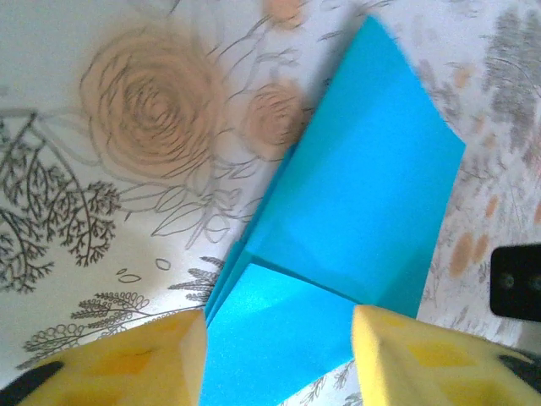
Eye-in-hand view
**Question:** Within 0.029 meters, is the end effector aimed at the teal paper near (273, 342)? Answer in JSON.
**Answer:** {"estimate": false}

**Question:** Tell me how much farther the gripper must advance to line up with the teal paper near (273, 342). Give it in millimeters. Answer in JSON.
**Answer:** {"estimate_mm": 29}

